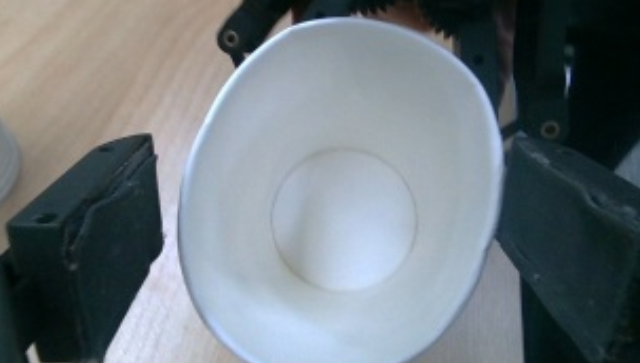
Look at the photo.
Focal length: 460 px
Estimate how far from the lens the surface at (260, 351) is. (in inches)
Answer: 3.6 in
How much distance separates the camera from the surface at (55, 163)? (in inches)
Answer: 9.4 in
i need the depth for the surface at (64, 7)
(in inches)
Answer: 12.1 in
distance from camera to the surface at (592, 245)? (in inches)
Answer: 3.0 in
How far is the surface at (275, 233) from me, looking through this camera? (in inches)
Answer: 4.6 in
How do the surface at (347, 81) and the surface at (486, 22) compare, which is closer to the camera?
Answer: the surface at (347, 81)
